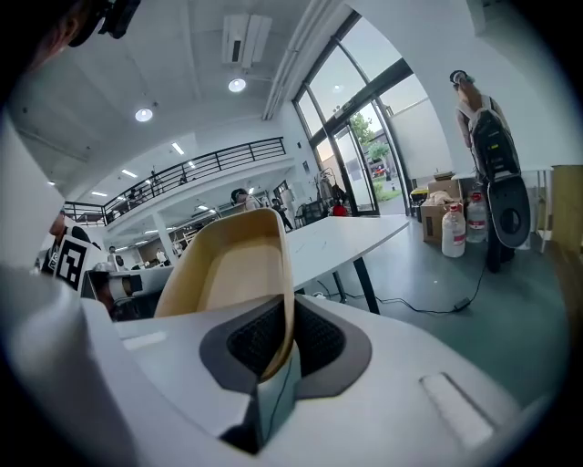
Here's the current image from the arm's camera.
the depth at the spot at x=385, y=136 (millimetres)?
2051 millimetres
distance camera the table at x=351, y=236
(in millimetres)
556 millimetres
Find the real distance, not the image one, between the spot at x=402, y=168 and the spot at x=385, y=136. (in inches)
27.5 inches
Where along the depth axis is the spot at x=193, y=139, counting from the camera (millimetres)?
3966 millimetres
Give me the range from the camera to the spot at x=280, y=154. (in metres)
5.075 metres
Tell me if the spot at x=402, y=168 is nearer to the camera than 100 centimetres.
no
